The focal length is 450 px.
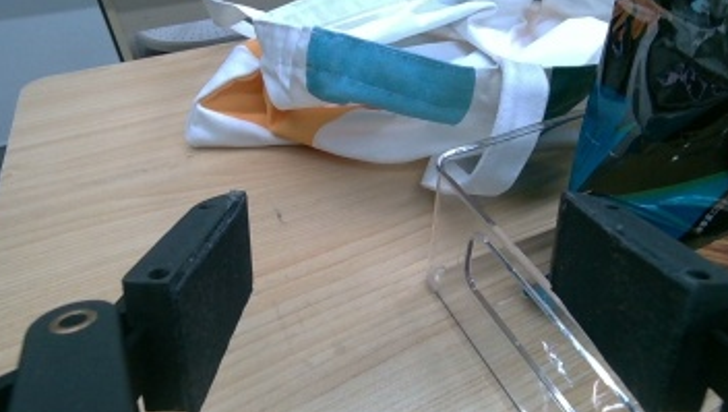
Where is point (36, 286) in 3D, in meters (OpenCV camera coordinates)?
(-0.180, 0.044, 0.242)

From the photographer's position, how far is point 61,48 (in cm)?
116.5

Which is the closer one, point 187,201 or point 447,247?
point 447,247

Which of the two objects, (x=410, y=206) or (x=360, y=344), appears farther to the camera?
(x=410, y=206)

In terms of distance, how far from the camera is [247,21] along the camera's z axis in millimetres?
325

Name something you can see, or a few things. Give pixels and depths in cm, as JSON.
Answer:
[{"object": "chip bag", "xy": [702, 102], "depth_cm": 16.4}]

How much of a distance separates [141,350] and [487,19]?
1.387 feet

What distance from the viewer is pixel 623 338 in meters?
0.08

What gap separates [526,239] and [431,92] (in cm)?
10.4

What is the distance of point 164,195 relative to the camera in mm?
297

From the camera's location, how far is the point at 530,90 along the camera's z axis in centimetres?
21.8

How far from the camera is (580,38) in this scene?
32.1 cm

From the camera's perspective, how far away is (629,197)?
19.2 centimetres

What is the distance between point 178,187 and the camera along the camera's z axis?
30.2cm

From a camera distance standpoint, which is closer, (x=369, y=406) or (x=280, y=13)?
(x=369, y=406)

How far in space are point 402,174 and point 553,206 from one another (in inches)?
3.87

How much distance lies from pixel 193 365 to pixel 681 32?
18.8 cm

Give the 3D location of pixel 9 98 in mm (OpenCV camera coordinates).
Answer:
(-963, -292, 1181)
